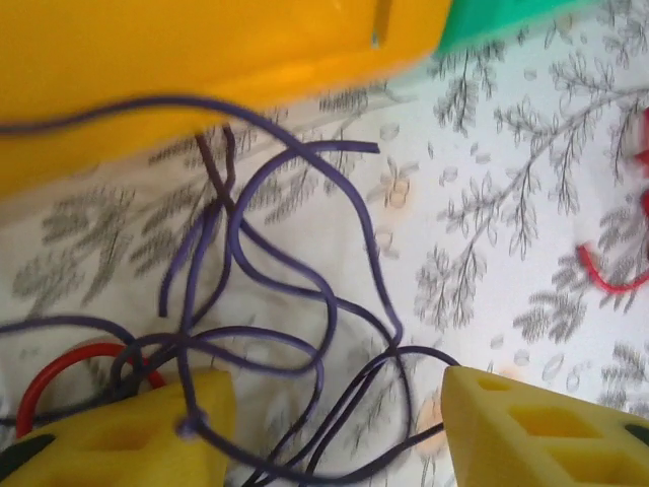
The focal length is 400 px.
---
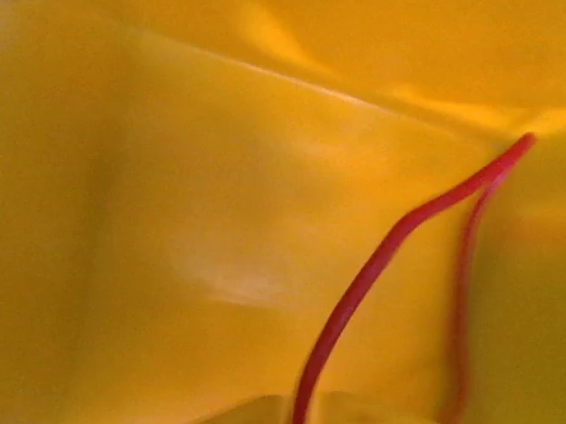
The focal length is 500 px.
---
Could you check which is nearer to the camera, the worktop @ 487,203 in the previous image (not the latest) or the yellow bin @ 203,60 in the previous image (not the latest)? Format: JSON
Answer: {"value": "yellow bin"}
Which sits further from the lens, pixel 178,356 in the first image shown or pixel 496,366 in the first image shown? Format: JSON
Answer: {"value": "pixel 496,366 in the first image shown"}
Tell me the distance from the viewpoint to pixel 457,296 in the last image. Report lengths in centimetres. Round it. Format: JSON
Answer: {"value_cm": 13}
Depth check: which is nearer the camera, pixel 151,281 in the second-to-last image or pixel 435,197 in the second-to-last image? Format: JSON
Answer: {"value": "pixel 151,281 in the second-to-last image"}
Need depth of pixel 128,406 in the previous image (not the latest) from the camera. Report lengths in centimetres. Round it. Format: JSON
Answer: {"value_cm": 7}
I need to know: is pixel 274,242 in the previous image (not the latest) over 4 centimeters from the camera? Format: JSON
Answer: {"value": true}
